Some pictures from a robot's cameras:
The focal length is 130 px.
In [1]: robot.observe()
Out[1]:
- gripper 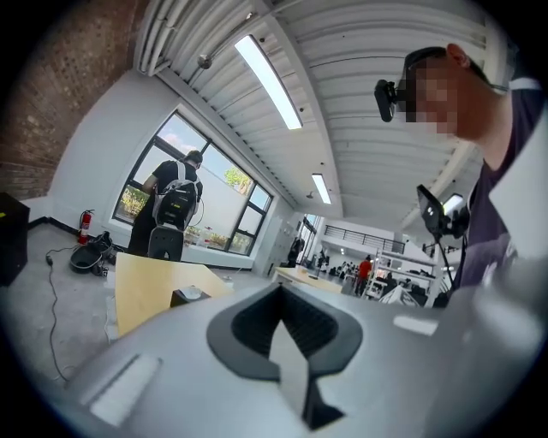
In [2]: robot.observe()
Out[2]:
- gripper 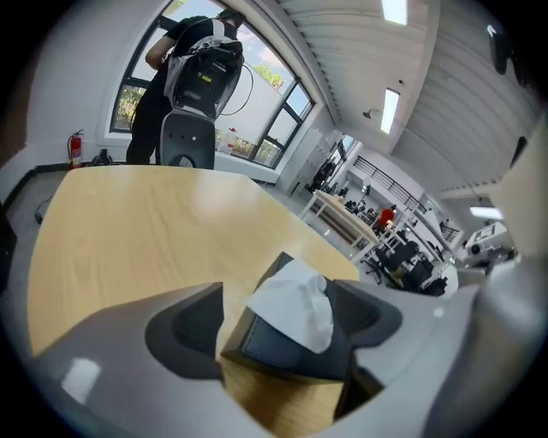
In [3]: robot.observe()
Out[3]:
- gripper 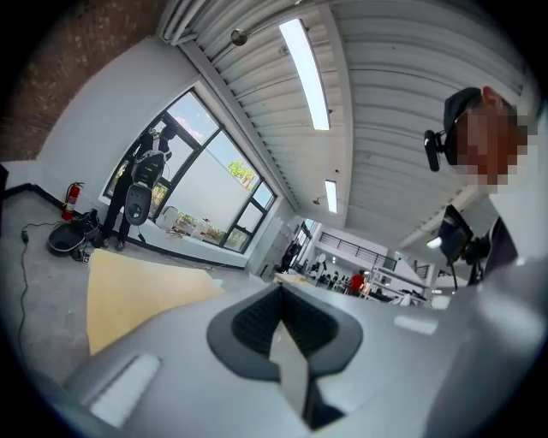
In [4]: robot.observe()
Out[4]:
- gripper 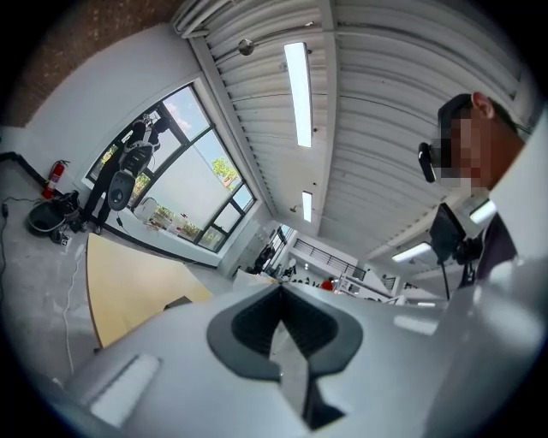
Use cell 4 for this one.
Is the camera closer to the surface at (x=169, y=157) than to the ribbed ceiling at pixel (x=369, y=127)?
No

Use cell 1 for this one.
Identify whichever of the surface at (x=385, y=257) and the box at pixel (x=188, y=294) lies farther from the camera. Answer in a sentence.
The surface at (x=385, y=257) is the more distant one.

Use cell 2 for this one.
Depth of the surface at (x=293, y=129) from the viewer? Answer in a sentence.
It's 293 cm away.

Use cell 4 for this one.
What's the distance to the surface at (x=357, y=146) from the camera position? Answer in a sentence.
I'd estimate 143 cm.

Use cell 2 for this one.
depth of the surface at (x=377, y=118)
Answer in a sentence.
It's 199 cm away.

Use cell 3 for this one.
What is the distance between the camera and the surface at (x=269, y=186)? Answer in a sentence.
The depth is 378 cm.

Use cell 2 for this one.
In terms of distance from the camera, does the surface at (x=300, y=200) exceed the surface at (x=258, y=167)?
Yes

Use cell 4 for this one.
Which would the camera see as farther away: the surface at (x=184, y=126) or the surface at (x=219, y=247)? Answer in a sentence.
The surface at (x=219, y=247) lies farther out.

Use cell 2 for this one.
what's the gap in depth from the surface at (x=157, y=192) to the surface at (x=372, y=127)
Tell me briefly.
223 cm more distance.

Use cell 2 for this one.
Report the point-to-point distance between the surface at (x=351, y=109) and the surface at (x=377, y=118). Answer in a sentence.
I'd say 70 cm.

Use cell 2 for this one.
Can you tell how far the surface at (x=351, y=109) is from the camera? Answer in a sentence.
I'd say 236 cm.

